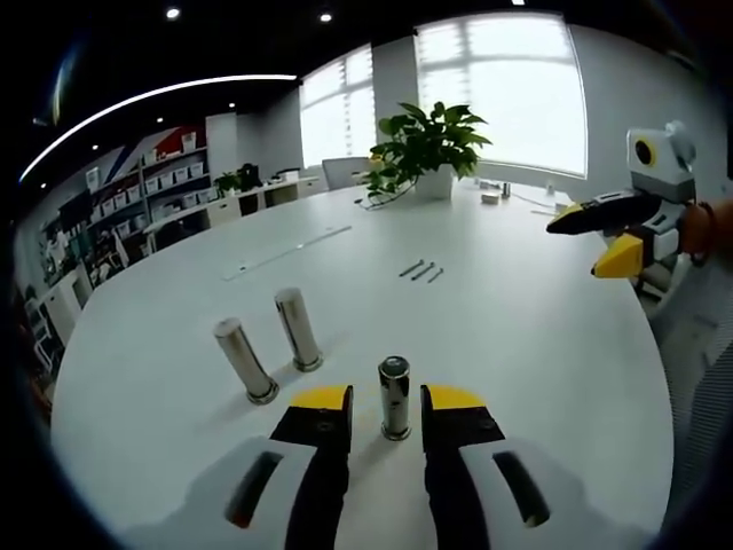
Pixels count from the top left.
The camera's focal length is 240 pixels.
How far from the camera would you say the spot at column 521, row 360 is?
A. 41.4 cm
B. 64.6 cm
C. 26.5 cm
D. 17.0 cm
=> D
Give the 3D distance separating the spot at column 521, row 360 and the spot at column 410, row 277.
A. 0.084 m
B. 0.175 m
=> B
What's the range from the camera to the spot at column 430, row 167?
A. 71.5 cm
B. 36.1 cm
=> A
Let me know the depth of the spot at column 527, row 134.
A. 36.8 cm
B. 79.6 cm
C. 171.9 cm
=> C
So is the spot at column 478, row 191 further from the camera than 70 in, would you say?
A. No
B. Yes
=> A
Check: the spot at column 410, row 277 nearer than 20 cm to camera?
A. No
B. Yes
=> A
